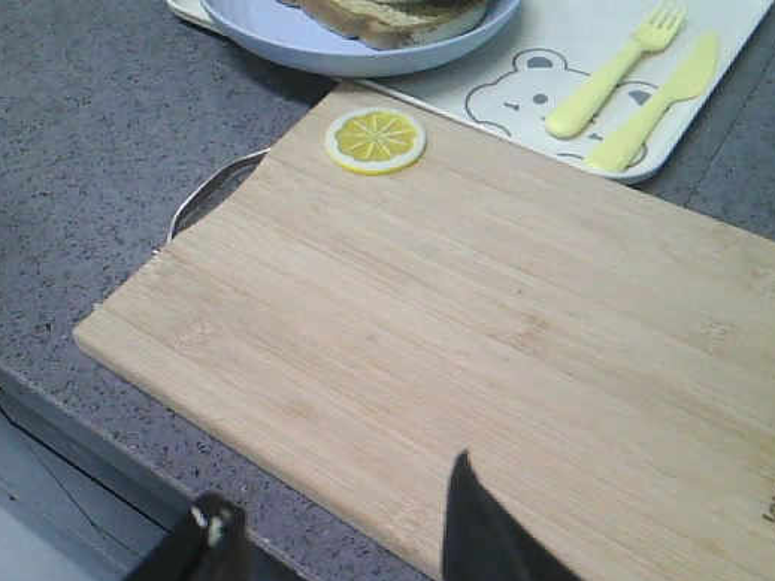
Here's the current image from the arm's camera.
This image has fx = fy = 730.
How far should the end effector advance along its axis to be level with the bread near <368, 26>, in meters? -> 0.418
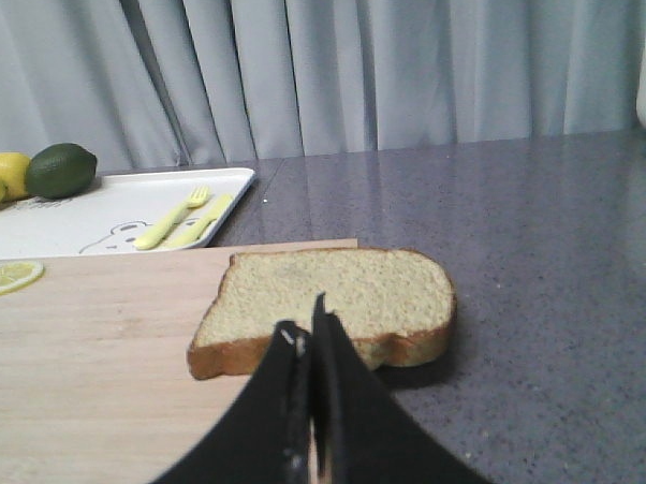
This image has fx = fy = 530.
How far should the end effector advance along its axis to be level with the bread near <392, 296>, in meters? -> 0.164
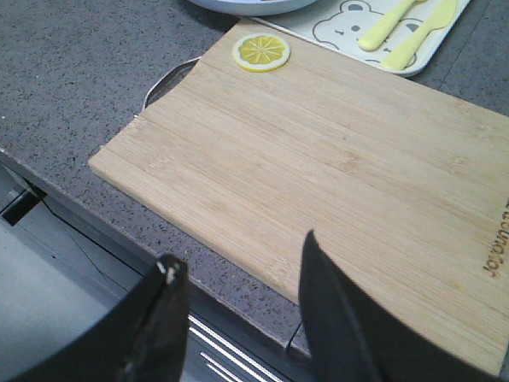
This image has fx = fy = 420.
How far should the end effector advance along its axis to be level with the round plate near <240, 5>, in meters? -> 0.379
